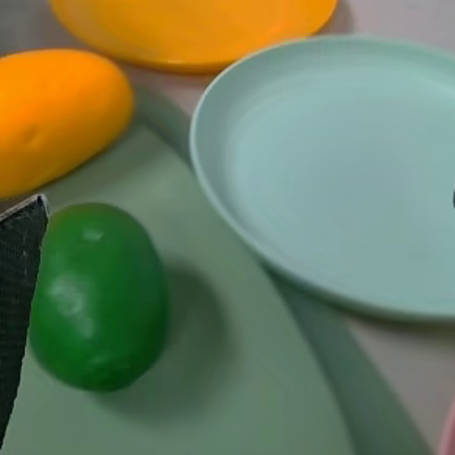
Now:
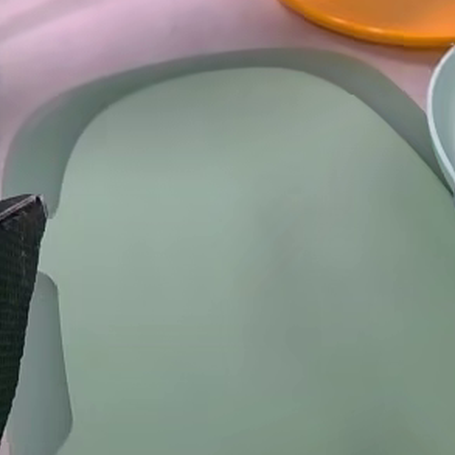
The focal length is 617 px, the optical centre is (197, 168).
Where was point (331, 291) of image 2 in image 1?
hidden
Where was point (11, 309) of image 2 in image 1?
on the gripper
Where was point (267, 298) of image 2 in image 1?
hidden
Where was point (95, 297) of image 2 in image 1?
out of view
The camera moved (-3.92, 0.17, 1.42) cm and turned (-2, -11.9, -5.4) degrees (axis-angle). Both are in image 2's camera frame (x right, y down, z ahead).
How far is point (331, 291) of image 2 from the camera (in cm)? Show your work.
Match in image 1: hidden, so can't triangulate
Depth: about 23.7 cm
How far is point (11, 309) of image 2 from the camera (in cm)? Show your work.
Match in image 1: it moves with the camera, so can't triangulate
Depth: about 8.6 cm
